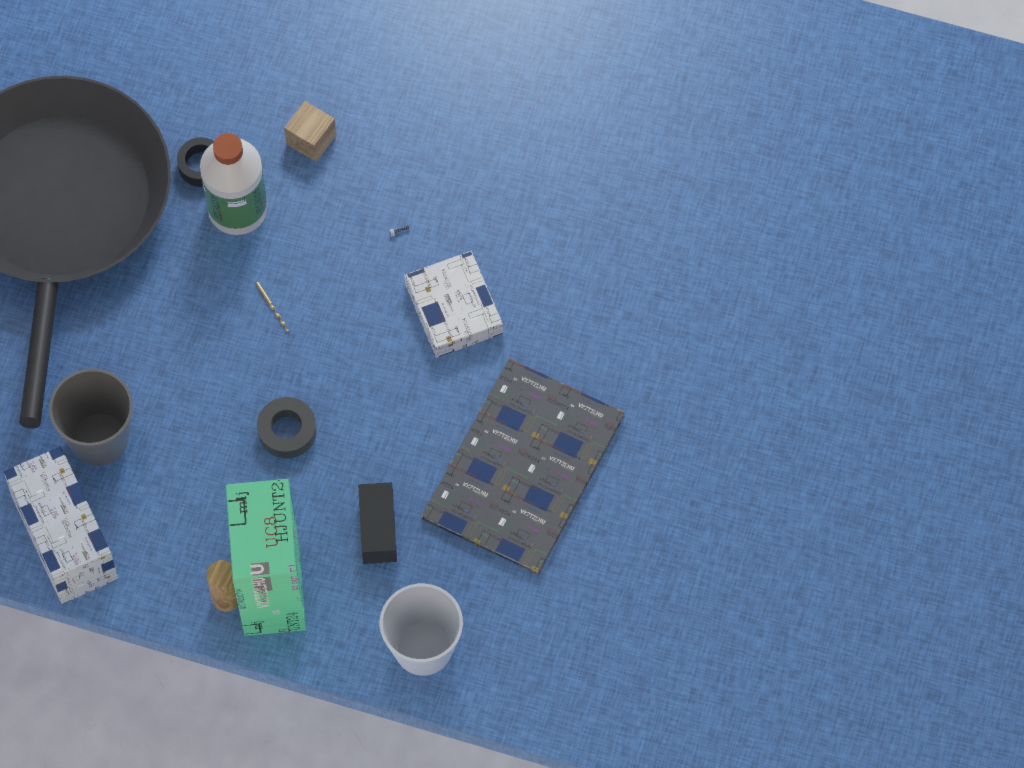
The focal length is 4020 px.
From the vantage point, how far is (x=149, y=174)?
4.24 m

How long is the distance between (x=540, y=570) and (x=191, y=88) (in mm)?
662

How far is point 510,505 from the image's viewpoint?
4084mm

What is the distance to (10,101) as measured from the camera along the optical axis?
13.925ft

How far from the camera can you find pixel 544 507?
4.08 meters

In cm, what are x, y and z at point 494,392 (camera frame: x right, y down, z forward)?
(-1.8, 0.9, 413.3)

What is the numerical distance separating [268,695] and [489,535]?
2.641ft

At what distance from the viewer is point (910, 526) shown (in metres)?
4.08

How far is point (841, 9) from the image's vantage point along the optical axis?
14.160 feet

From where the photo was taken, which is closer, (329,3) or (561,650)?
(561,650)

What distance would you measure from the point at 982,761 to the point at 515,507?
534 millimetres

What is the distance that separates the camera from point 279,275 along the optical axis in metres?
4.20

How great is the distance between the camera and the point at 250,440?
412.6cm

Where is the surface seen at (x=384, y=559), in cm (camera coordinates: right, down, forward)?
(-12.9, 17.7, 406.4)

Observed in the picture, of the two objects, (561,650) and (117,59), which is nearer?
(561,650)

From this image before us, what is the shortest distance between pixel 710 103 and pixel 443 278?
14.00 inches
